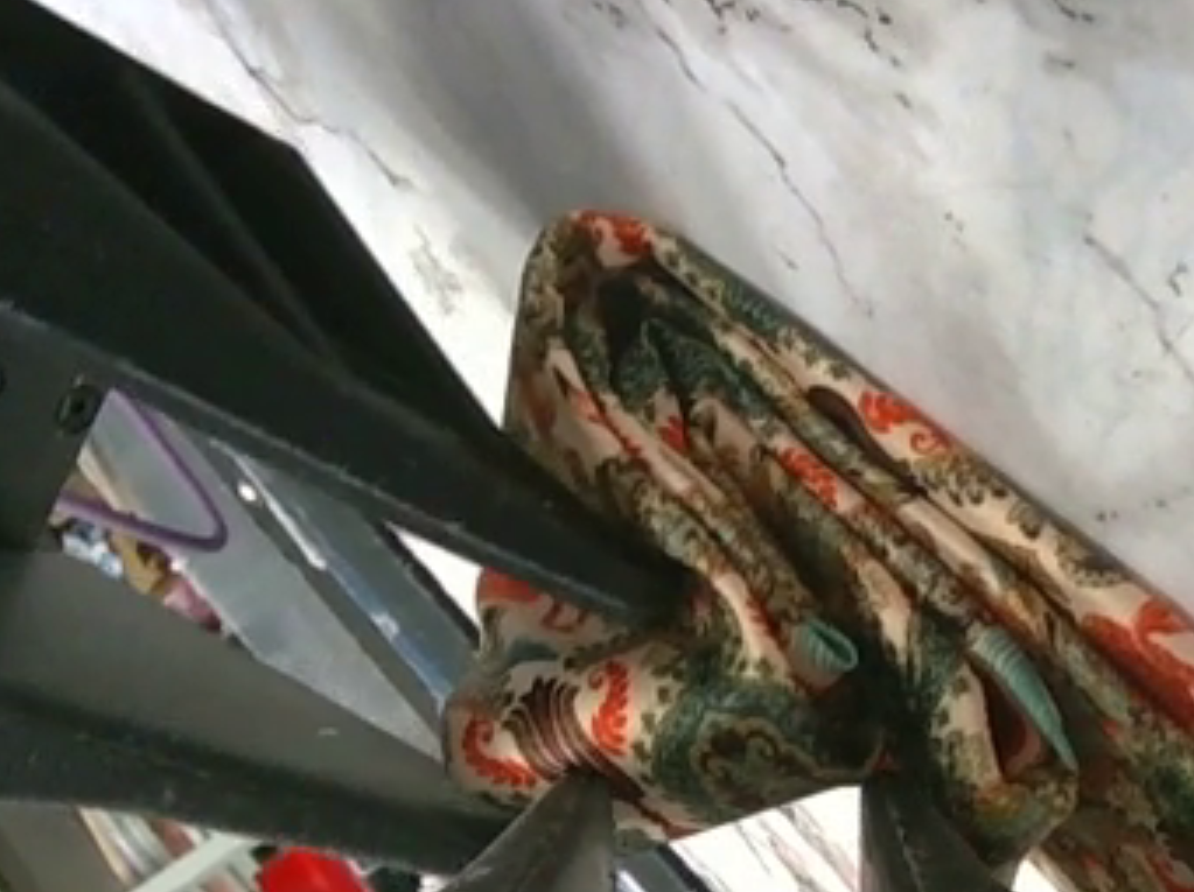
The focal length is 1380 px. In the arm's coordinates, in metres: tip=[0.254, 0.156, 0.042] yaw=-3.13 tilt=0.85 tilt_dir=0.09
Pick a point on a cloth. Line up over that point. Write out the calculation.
Cloth: pixel (887, 617)
Going straight down, the gripper lands at: (734, 797)
Offset right in the image ≈ 0.006 m
Offset up in the image ≈ 0.023 m
Image right, in the arm's axes = (cos(yaw), sin(yaw)) = (cos(-3.13), sin(-3.13)) = (-1.000, -0.012)
Image up, in the arm's axes = (-sin(yaw), cos(yaw)) = (0.012, -1.000)
Move = offset right × image right + offset up × image up = 0.006 × (-1.000, -0.012) + 0.023 × (0.012, -1.000) = (-0.006, -0.023) m
New position = tip + move = (0.254, 0.156) + (-0.006, -0.023) = (0.248, 0.133) m
Distance to move = √((-0.006)² + (-0.023)²) = 0.024 m
Already lined up (within 0.02 m)? 0.024 ≥ 0.02, so no
